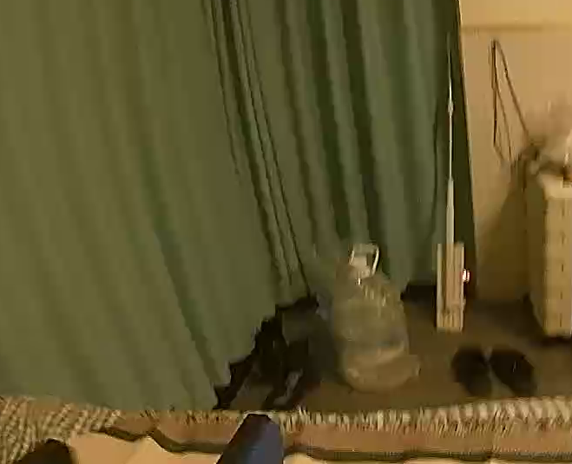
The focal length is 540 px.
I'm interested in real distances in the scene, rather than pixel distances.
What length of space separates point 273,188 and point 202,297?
2.134ft

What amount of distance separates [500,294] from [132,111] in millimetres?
1641

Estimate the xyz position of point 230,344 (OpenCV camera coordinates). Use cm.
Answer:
(-22.1, 42.1, 201.4)

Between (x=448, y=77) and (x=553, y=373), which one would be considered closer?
(x=553, y=373)

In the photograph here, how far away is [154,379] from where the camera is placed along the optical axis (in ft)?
5.18

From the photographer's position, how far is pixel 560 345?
1743 mm

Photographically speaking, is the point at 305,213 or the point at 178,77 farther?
the point at 305,213

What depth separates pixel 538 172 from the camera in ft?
5.58

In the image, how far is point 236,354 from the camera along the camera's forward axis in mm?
2050

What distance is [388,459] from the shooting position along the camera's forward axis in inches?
23.87

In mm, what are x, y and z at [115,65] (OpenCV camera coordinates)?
(-524, -488, 1486)

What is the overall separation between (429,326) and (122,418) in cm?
156.9

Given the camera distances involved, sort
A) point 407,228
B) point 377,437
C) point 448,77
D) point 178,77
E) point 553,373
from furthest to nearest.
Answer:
point 407,228 > point 448,77 > point 178,77 > point 553,373 > point 377,437

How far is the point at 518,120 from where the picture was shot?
6.224 ft

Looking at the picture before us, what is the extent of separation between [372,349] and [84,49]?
1326 mm

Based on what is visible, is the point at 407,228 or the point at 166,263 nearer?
the point at 166,263

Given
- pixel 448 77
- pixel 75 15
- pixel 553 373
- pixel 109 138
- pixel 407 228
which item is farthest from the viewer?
pixel 407 228

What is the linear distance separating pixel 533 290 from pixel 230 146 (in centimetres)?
134.4

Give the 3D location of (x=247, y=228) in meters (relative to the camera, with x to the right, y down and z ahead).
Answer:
(-0.163, -0.016, 2.273)

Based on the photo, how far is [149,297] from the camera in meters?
1.60

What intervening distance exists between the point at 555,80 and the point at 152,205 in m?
1.51

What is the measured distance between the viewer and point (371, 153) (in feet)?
7.13

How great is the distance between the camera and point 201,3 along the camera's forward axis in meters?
1.96
